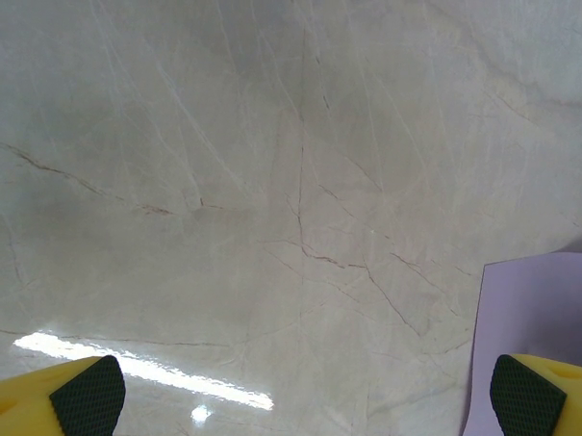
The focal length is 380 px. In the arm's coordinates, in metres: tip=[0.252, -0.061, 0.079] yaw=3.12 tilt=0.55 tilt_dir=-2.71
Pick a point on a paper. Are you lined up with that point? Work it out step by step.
Paper: pixel (545, 305)
Where the gripper would land: (224, 290)
Offset right in the image ≈ 0.222 m
Offset up in the image ≈ -0.053 m
Image right, in the arm's axes = (cos(yaw), sin(yaw)) = (cos(3.12), sin(3.12)) = (-1.000, 0.022)
Image up, in the arm's axes = (-sin(yaw), cos(yaw)) = (-0.022, -1.000)
Move = offset right × image right + offset up × image up = 0.222 × (-1.000, 0.022) + (-0.053) × (-0.022, -1.000) = (-0.221, 0.058) m
Goal = tip + move = (0.252, -0.061) + (-0.221, 0.058) = (0.031, -0.003) m
Length of the move = √((-0.221)² + 0.058²) = 0.228 m
Lined up (within 0.02 m)? 0.228 ≥ 0.02, so no
